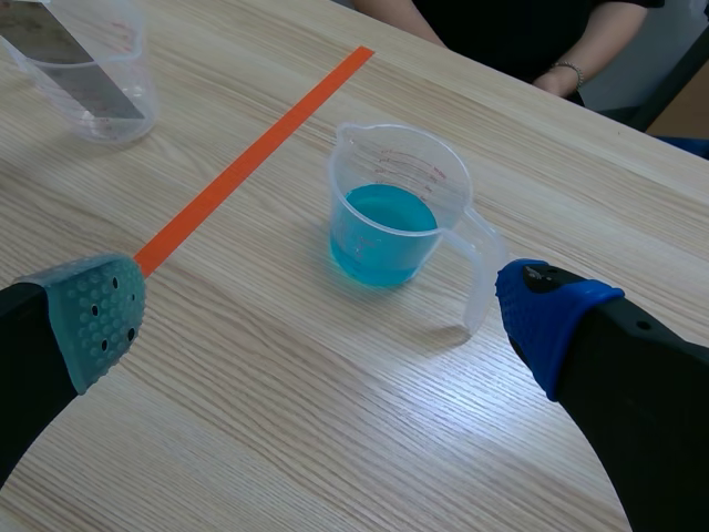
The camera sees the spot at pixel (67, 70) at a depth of 293 mm.
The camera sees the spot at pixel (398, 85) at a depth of 465 mm.
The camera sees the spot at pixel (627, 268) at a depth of 372 mm.
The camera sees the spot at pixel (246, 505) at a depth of 242 mm.
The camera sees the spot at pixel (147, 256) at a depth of 315 mm.
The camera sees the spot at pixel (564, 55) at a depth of 668 mm.
